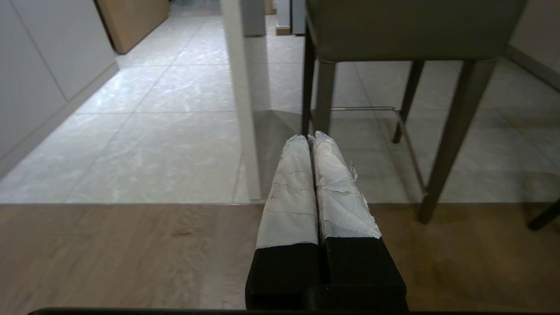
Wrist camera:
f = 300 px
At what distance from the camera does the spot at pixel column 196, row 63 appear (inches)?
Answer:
80.1 inches
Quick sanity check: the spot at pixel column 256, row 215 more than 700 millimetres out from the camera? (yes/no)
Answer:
Yes
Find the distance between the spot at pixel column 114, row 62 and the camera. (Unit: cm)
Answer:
189.0 centimetres
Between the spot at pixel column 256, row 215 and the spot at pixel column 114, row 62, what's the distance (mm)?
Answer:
1563 millimetres
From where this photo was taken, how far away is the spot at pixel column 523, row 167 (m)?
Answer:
1.115 metres
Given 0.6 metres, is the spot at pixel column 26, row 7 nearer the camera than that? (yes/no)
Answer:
No
